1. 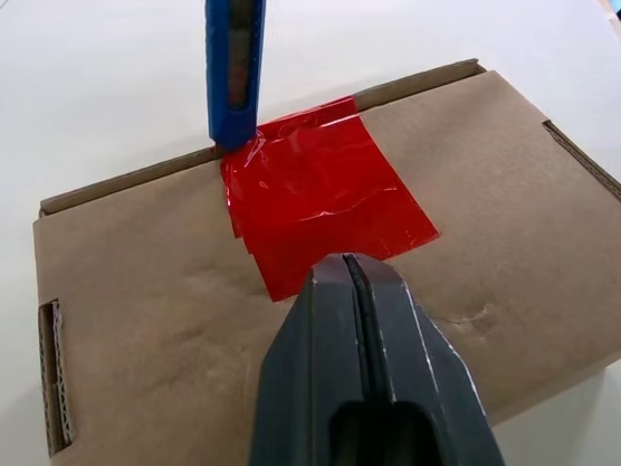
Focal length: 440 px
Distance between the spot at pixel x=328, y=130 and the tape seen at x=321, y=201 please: 3.0 centimetres.
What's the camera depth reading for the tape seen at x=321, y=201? 12.1 centimetres.
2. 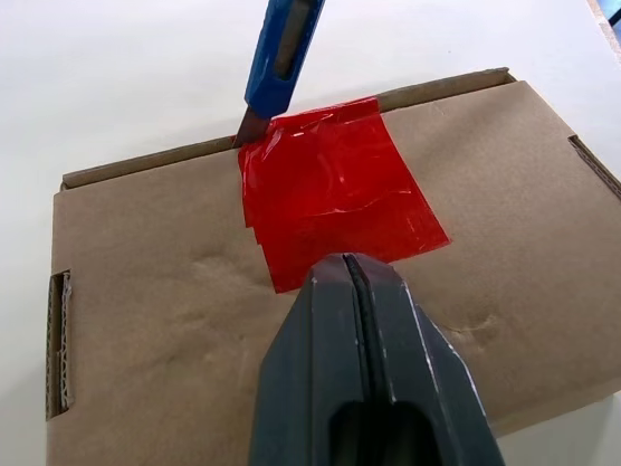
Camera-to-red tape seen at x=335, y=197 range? 12.1 centimetres.
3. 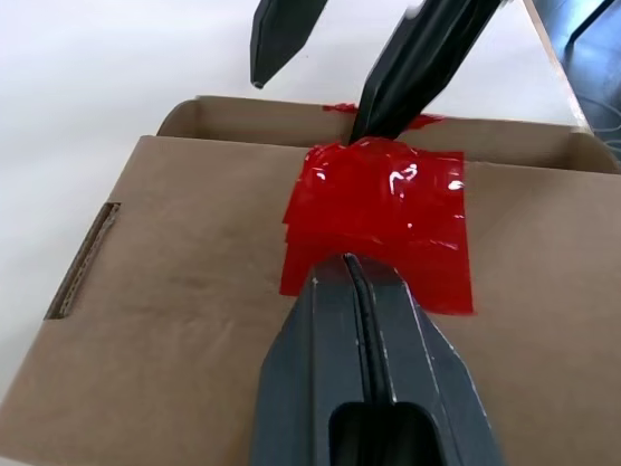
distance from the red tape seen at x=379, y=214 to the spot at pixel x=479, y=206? 2.9 centimetres.
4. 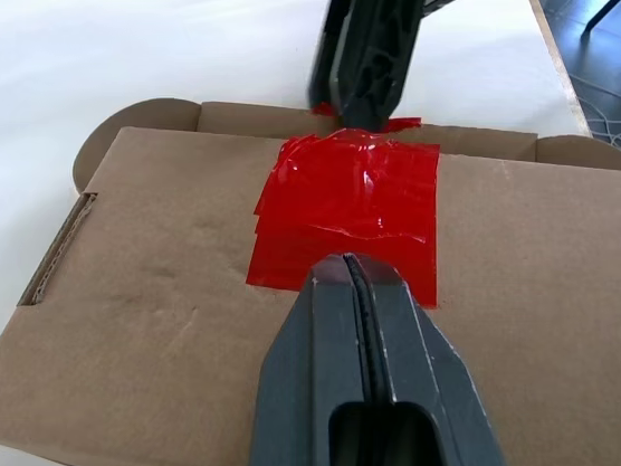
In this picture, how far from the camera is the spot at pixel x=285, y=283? 10.3 centimetres.
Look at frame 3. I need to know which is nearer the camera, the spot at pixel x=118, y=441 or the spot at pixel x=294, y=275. The spot at pixel x=118, y=441.
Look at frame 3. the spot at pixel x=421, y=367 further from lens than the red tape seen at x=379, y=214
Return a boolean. False
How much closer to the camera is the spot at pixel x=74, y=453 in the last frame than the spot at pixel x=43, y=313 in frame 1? 2.4 centimetres.
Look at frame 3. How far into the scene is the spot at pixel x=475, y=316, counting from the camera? 9.8 centimetres.
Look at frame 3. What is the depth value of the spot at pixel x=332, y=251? 10.6 centimetres.
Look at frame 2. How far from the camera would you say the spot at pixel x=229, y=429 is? 8.3 centimetres.
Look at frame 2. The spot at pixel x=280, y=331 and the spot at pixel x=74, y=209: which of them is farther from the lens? The spot at pixel x=74, y=209.
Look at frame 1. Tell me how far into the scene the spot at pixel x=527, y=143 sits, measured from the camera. 13.0 centimetres.
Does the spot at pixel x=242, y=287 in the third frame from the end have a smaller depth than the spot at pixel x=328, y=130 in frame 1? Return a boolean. True
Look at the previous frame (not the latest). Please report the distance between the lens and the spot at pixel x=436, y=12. 12.0 centimetres.
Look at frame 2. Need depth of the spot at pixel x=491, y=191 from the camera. 11.8 centimetres.
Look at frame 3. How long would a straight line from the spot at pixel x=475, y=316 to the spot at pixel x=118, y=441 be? 7.8 centimetres.
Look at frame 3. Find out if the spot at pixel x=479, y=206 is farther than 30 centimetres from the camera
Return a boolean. False
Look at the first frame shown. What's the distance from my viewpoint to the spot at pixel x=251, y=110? 13.2 centimetres.
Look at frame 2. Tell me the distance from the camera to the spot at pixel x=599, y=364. 9.0 centimetres.
